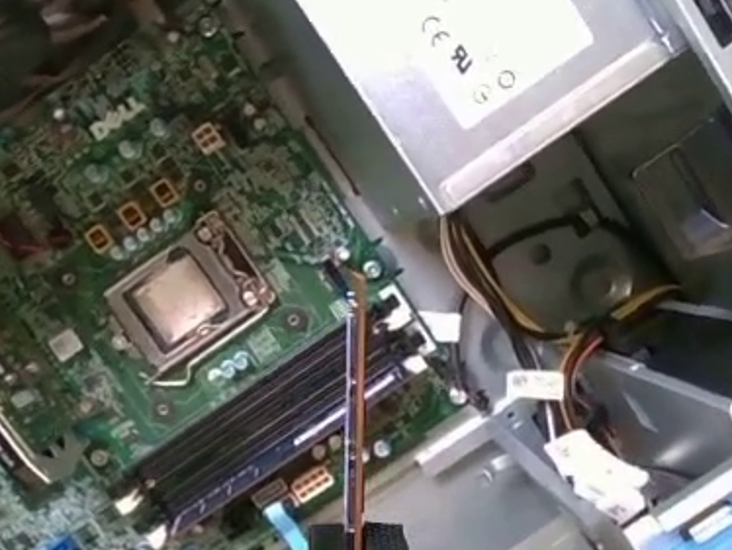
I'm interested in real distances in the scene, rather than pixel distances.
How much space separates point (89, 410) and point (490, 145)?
8.88 inches

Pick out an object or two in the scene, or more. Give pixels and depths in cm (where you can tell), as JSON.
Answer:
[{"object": "ram", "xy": [355, 390]}, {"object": "processor", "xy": [181, 298], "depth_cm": 35.2}]

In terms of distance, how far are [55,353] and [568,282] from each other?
0.248 meters

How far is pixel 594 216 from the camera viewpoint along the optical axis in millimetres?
379

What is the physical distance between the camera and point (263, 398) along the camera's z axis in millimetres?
357

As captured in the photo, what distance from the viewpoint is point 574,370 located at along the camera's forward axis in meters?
0.343

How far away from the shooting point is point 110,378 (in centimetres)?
35.6

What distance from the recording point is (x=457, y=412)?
37.5 cm

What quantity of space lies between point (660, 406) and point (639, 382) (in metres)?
0.011

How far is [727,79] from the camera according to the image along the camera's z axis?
0.716 ft

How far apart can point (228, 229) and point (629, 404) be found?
0.189m

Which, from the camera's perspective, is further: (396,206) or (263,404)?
(263,404)

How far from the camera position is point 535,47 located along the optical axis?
22.3 centimetres

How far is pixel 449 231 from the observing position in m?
0.357

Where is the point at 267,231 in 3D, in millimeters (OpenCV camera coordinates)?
(-46, -20, 360)

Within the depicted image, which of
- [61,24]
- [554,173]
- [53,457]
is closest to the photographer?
[61,24]

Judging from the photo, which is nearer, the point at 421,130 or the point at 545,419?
the point at 421,130

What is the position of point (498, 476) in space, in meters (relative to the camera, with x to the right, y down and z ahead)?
(0.066, 0.102, 0.391)
